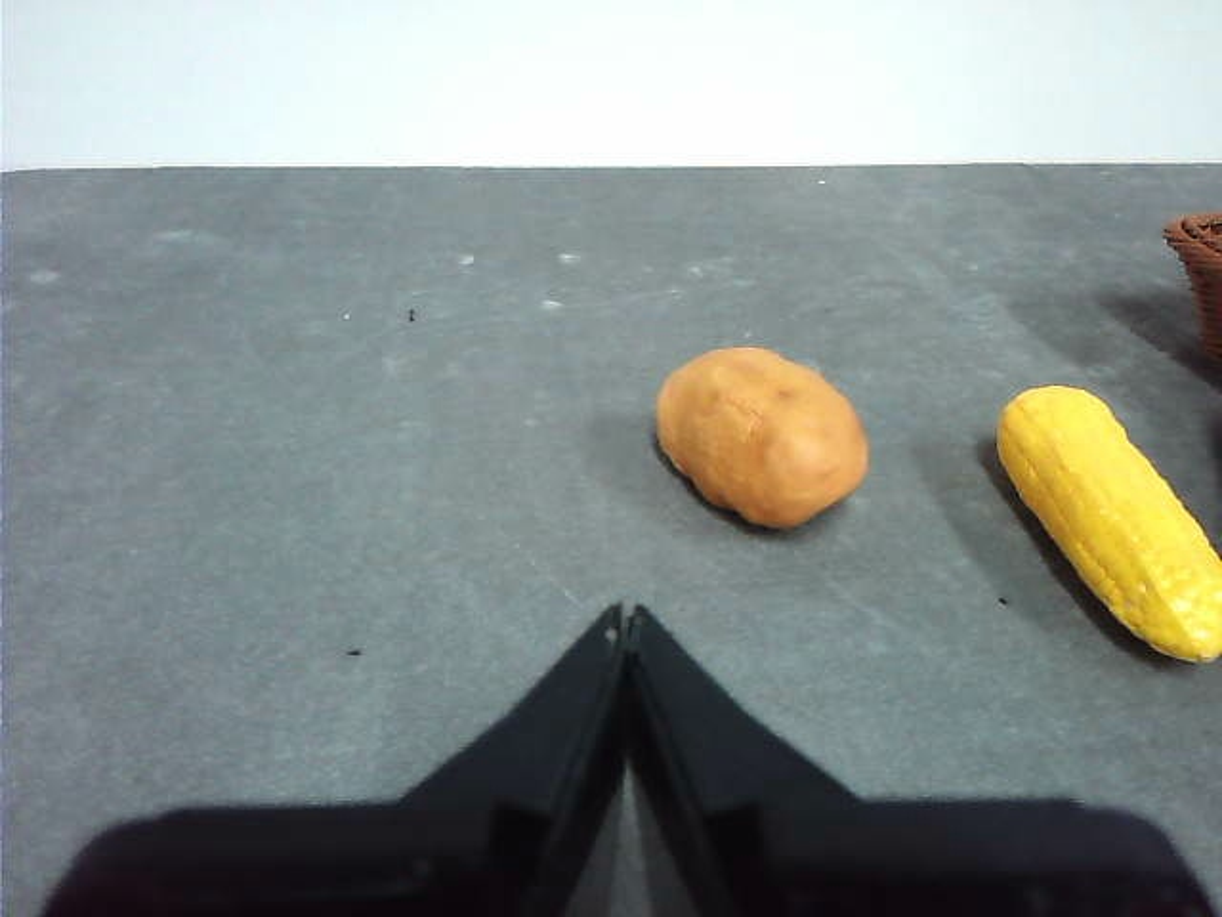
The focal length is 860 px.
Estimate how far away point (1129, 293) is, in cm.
53.8
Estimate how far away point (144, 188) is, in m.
0.63
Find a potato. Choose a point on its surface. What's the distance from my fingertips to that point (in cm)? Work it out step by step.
Where the fingertips would meet: at (625, 634), depth ≈ 13.3 cm
Potato: at (762, 436), depth ≈ 30.0 cm
Ahead = object depth − fingertip depth = 30.0 − 13.3 = 16.7 cm
Right of the fingertips ≈ 4.8 cm
Down from the fingertips ≈ -3.5 cm
Straight-line distance = √(ahead² + right² + down²) = √(16.7² + 4.8² + (-3.5)²) = 17.7 cm
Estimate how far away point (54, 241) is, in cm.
53.9
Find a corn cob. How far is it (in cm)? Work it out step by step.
Location: (1112, 518)
Edges: (1071, 562), (1169, 486)
Apparent span = √((1169 − 1071)² + (562 − 486)²) = 124 px
True span ≈ 4.2 cm
Distance = focal length × true span / apparent span = 860 × 4.2 / 124 = 29.1 cm
